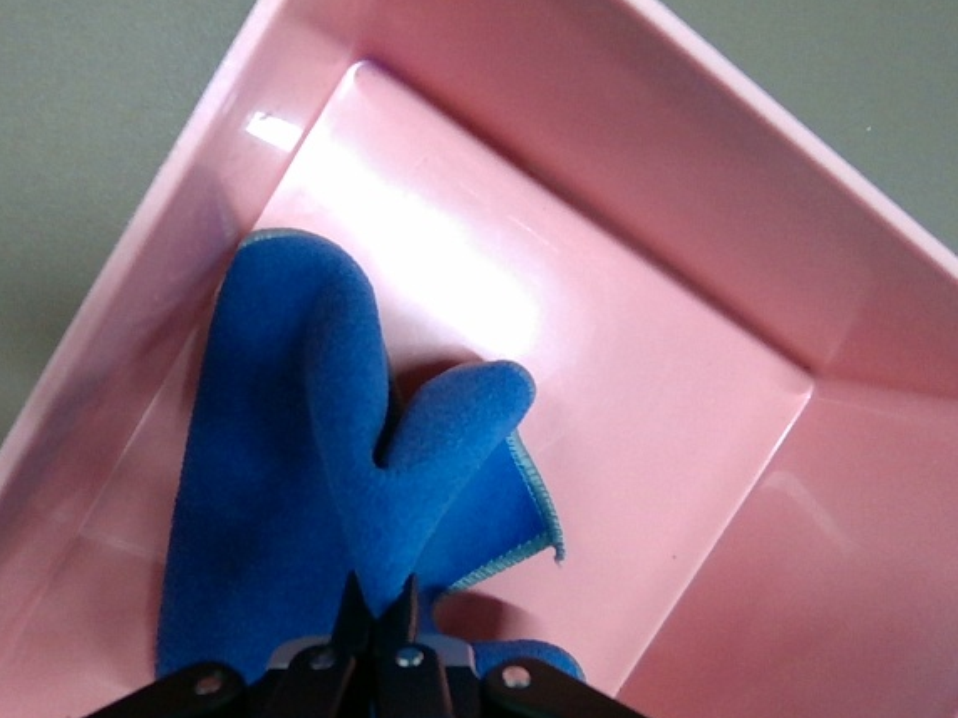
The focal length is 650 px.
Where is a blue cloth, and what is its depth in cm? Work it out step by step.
Pixel: (260, 558)
Edge pixels: (188, 447), (546, 498)
Apparent size = √((546 - 188)² + (498 - 447)²) = 362 px
Physical size ≈ 11.4 cm
Distance = focal length · physical size / apparent size = 650 · 11.4 / 362 = 20.5 cm
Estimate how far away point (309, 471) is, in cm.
18.9
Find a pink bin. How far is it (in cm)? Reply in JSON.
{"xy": [561, 189], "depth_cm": 22.3}
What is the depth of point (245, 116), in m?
0.13
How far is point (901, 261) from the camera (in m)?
0.15
